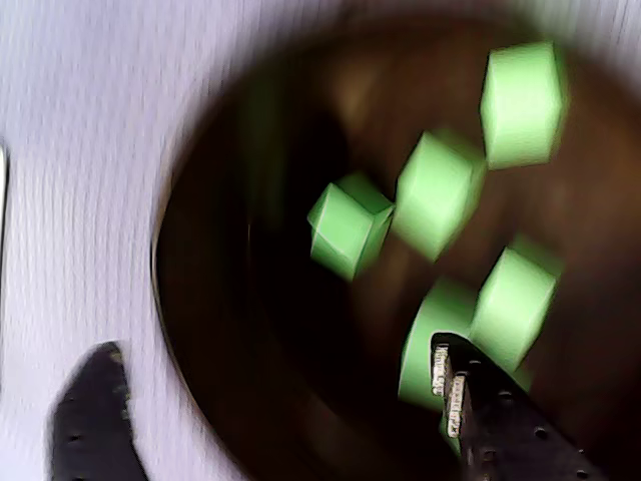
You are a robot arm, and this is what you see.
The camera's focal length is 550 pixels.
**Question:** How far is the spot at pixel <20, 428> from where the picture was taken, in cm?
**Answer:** 36.4 cm, roughly.

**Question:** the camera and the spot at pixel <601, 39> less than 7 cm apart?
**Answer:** no

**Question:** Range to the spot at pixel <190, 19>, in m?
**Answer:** Somewhere near 0.240 m.

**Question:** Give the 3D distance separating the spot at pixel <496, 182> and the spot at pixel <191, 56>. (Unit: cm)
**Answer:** Somewhere around 15.5 cm.

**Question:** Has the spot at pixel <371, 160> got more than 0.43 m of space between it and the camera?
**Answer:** no

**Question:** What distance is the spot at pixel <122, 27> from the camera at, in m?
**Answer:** Looks like 0.252 m.

